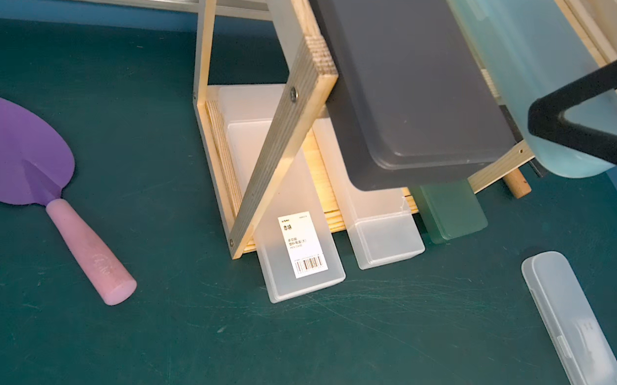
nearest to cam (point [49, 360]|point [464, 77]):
point [464, 77]
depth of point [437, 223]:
36.5 centimetres
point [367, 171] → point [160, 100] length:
30.5 centimetres
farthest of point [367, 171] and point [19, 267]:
point [19, 267]
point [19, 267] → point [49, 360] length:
7.3 centimetres
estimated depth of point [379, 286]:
35.7 centimetres
